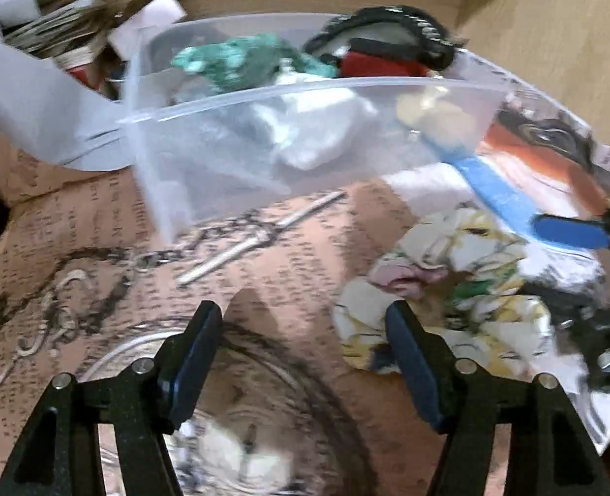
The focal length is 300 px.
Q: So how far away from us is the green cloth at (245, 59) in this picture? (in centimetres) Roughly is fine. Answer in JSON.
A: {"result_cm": 13}
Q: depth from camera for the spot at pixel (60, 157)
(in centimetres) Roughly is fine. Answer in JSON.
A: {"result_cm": 17}
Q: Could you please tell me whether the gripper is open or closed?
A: The gripper is open.
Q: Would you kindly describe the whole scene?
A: A clear plastic bin holding green, white, red and black items sits on a surface printed with text and a large dial design. A crumpled floral fabric loop lies in front of the bin, and dark gripper fingers reach in from the bottom of the view. Some papers are visible at the upper left.
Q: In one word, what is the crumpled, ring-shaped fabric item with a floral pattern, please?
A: Scrunchie
